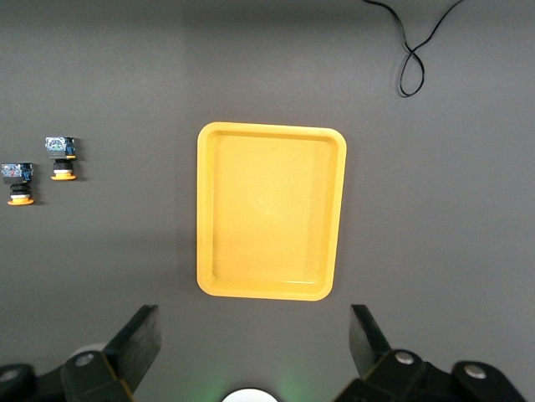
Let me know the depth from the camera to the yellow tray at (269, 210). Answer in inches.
The camera is 24.8 in from the yellow tray at (269, 210).
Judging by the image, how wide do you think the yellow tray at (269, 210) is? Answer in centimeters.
Best guess: 26.9 cm.
